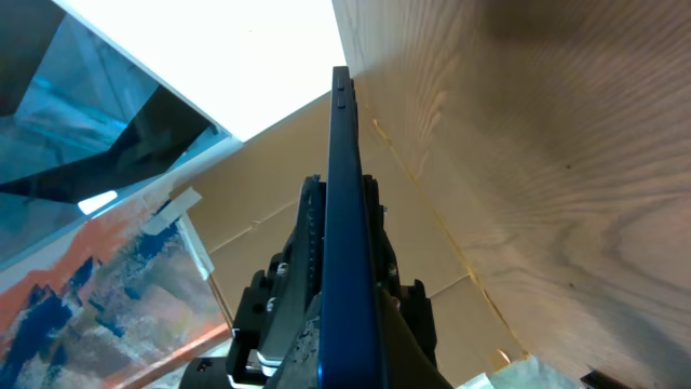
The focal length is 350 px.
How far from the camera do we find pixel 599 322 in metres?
0.363

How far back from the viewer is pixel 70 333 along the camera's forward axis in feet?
3.027

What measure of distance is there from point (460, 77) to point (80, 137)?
769mm

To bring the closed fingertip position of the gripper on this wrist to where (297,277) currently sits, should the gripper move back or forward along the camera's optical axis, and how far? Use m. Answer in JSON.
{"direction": "forward", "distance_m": 0.041}

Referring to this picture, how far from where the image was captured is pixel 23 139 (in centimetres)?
66.3

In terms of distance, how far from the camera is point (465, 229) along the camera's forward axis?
26.90 inches

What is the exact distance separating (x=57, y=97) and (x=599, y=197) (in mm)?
805

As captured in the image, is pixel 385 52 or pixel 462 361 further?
pixel 462 361

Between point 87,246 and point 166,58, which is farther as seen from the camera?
point 87,246

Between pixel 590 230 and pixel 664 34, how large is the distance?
0.589 ft

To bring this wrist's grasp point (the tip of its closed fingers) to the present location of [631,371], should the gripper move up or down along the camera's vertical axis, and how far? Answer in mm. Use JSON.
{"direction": "down", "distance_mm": 149}

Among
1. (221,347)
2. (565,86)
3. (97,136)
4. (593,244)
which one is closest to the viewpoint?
(565,86)

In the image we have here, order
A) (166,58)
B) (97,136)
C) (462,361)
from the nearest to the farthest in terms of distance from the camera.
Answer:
(166,58)
(97,136)
(462,361)

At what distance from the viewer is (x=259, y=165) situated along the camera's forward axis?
93.0cm

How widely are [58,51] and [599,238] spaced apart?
2.460 feet

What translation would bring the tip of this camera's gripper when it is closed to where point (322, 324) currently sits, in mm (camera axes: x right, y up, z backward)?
(-4, 9, 25)

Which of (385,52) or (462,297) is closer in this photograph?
(385,52)

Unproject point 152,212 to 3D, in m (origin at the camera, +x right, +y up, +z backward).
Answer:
(-0.514, -0.052, -0.946)

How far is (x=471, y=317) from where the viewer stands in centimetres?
83.3

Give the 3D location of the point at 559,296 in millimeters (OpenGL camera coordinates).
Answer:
(265, -126, -424)

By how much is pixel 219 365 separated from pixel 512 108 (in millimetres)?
299

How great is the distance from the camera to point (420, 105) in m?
0.520

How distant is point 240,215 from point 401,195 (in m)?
0.421

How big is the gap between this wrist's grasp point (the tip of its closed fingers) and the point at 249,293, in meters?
0.114

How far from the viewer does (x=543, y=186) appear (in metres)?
0.317

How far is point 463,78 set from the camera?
0.346 m

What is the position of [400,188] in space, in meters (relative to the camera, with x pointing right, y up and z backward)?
(0.146, 0.011, -0.888)
